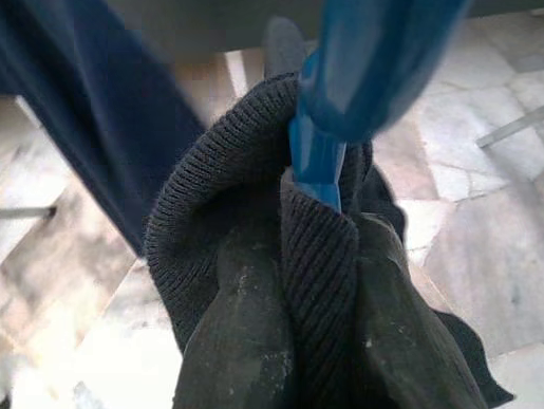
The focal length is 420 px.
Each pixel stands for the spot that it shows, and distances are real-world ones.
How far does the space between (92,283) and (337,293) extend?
899 mm

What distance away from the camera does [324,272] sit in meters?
0.061

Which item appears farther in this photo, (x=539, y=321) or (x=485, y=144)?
(x=485, y=144)

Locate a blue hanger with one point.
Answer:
(360, 57)

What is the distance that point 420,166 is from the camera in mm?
929

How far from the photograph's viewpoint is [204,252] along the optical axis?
9.9 cm

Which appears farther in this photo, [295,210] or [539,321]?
[539,321]

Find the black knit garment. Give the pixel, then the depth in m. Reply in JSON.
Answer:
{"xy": [203, 216], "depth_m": 0.095}

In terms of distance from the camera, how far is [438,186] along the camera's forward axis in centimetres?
89.3

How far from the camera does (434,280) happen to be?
2.546ft

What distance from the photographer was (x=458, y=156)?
0.929 meters

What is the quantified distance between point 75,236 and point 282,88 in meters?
0.977

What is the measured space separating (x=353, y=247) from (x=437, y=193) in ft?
2.908

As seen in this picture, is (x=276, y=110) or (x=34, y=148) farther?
(x=34, y=148)

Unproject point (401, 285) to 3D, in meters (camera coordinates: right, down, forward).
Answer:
(0.020, 0.012, 0.064)

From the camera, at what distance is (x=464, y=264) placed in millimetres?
786

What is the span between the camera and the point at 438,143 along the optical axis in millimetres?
958

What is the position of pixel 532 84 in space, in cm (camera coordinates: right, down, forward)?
(63.1, -29.1, 102.0)
